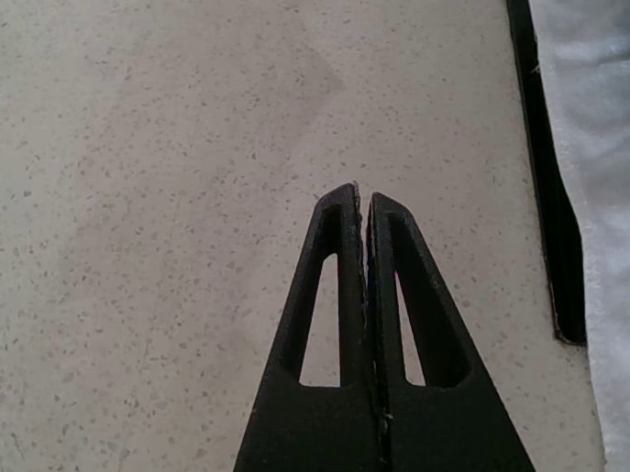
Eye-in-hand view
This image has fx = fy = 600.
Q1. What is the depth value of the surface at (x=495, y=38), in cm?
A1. 43.0 centimetres.

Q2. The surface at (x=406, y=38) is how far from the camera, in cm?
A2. 42.8 centimetres.

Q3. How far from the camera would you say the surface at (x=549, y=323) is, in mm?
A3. 322 millimetres.

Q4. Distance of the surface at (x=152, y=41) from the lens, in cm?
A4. 42.3 centimetres.

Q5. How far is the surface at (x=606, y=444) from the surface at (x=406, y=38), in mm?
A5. 289 millimetres.

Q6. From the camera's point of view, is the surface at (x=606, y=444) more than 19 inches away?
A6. No.

